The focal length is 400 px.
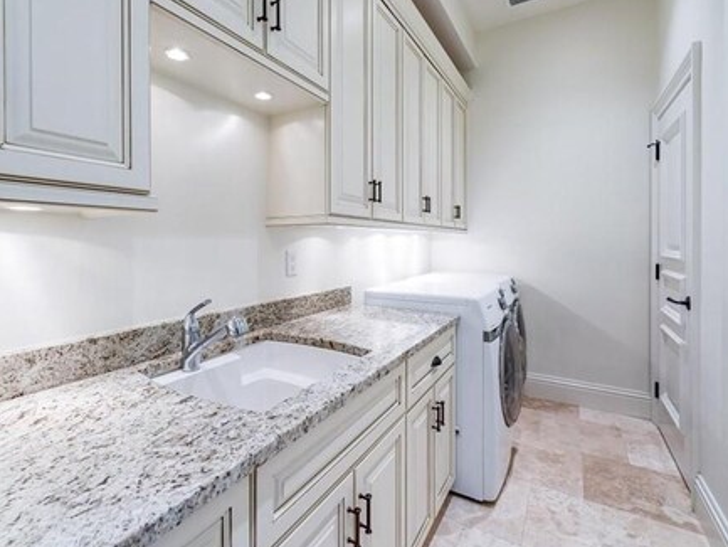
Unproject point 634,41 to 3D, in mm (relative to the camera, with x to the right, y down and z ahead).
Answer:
(1888, -1641, 2808)

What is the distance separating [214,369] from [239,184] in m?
0.68

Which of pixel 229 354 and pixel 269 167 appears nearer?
pixel 229 354

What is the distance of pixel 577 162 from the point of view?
9.97 ft

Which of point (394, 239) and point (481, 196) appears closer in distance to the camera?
point (394, 239)

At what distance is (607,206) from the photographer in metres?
2.98

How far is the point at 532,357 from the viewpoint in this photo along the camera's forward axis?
3.32 meters

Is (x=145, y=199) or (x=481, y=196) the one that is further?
(x=481, y=196)

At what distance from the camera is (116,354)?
1.10 meters

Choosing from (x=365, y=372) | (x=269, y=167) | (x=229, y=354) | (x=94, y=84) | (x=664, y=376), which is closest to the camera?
(x=94, y=84)

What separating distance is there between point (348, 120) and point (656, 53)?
2494 millimetres

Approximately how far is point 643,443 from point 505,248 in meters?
1.53

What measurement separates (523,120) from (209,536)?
11.0 ft

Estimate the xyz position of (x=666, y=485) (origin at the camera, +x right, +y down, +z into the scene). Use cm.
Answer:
(154, 107, 224)

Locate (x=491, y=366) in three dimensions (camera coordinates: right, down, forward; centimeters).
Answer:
(58, 41, 191)

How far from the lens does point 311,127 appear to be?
150 cm

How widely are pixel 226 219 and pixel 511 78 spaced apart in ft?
9.10

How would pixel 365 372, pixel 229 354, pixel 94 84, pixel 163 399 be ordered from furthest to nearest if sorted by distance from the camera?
pixel 229 354 → pixel 365 372 → pixel 163 399 → pixel 94 84

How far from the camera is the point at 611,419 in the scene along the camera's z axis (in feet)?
9.71

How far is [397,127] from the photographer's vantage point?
203 centimetres

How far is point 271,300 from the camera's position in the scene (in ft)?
5.47

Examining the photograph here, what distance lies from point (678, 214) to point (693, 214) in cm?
28

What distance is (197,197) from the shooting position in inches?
52.9
